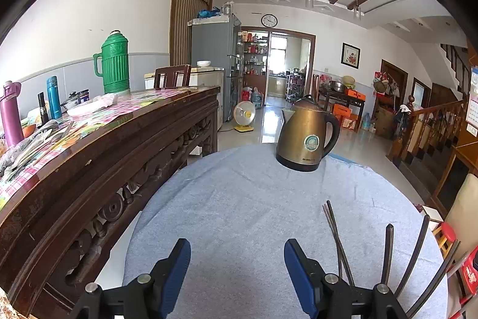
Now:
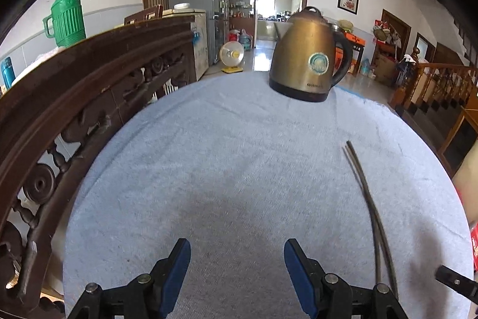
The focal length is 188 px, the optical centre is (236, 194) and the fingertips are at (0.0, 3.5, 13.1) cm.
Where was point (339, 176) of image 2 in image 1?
[317, 224]
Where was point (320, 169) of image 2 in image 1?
[304, 220]
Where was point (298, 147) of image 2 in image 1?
[291, 206]
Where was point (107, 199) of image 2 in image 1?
[165, 228]
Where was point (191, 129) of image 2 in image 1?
[222, 190]
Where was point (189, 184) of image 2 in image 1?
[224, 225]
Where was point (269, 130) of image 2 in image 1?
[273, 194]
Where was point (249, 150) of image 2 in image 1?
[261, 207]
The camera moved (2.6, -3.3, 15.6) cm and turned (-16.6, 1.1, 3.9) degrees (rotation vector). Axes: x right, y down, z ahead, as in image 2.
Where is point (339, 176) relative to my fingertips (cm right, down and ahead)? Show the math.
Match in image 1: (317, 224)
Lens distortion: too large to triangulate
Depth by eye: about 23.9 cm
Right of the camera: about 14.8 cm
Down from the camera: about -2.5 cm
From the fingertips = (right, down, depth) - fingertips = (14.8, -2.5, 23.9) - (0.0, 3.5, 13.1) = (14.8, -6.0, 10.8) cm
Between the fingers? no
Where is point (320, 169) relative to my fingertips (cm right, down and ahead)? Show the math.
Match in image 1: (304, 220)
Lens distortion: small
Corrected for the turn = (304, 220) rotated by (16.6, -1.1, -3.9) degrees = (300, 161)
Parallax in x = 300 - 320 = -20 px
Pixels from centre = 300 - 236 = 64 px
Depth = (focal length * move right - pixels from centre * move ahead) / parallax = (188 * 2.6 - 64 * 15.6) / (-20) = (488.8 - 998.4) / (-20) = -509.6 / (-20) = 25.5 cm
Right of the camera: about 12.3 cm
Down from the camera: about -3.6 cm
From the fingertips = (right, down, depth) - fingertips = (12.3, -3.6, 25.5) - (0.0, 3.5, 13.1) = (12.3, -7.1, 12.4) cm
Between the fingers? no
